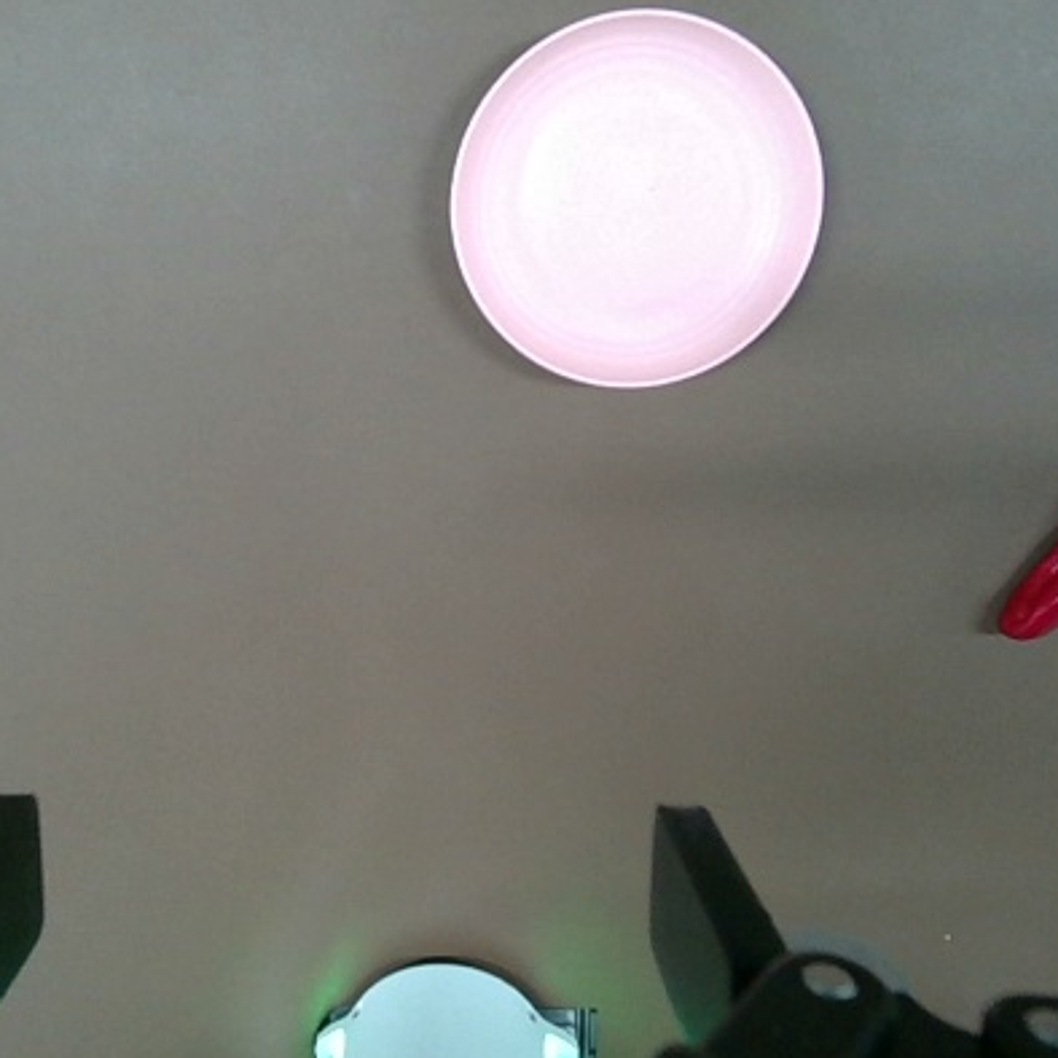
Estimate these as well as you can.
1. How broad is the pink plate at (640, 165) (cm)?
It measures about 19.6 centimeters.
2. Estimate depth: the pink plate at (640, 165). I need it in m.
Its depth is about 0.570 meters.
